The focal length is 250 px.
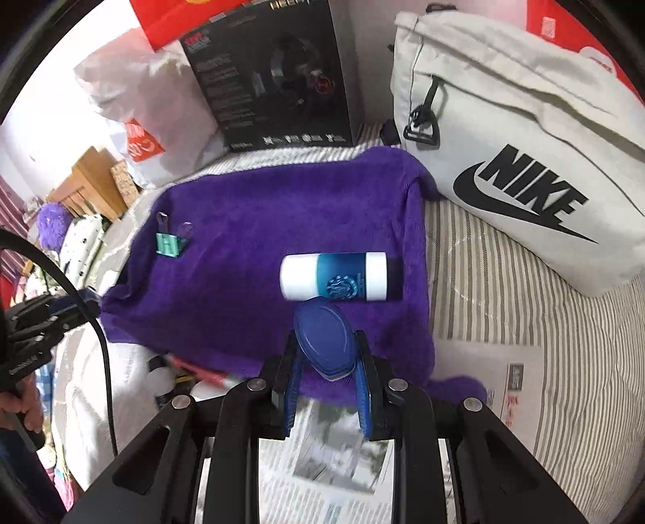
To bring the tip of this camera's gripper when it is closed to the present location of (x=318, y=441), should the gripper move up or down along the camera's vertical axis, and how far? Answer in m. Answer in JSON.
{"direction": "down", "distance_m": 0.083}

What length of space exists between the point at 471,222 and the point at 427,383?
171 mm

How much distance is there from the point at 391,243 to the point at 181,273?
225 mm

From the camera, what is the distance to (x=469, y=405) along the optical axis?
61mm

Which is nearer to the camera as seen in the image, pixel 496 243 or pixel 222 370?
pixel 222 370

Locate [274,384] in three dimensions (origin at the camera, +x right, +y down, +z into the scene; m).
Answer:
(-0.018, 0.037, 0.076)

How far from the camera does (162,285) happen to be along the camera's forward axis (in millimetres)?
243

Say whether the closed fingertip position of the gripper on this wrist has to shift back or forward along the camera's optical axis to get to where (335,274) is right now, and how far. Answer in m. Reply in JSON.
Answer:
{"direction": "forward", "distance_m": 0.041}

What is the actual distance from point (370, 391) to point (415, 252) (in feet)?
0.408

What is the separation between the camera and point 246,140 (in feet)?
1.109

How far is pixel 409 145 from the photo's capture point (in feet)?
0.697

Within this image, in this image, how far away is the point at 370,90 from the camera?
29.7 centimetres

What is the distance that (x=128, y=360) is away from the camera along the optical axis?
206 mm

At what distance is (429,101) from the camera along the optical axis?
161 millimetres

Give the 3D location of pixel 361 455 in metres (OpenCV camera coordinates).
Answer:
(0.023, 0.126, 0.138)

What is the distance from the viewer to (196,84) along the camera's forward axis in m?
0.255

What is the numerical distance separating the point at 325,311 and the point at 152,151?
382 millimetres

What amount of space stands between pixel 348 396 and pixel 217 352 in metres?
0.096

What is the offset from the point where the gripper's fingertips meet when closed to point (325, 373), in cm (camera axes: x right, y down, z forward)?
(-0.2, 0.4, -3.5)

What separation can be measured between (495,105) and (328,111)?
0.682 ft

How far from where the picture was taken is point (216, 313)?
8.30 inches

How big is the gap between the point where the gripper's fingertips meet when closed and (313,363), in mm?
33

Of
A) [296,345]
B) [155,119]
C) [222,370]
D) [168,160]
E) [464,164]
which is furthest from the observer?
[168,160]

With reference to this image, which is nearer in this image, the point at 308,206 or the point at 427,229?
the point at 427,229

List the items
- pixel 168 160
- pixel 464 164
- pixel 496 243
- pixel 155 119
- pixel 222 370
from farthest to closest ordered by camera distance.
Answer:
pixel 168 160 > pixel 155 119 > pixel 496 243 > pixel 464 164 > pixel 222 370

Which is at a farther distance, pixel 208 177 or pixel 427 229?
pixel 208 177

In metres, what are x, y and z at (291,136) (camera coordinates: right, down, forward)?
(-0.053, -0.200, 0.318)
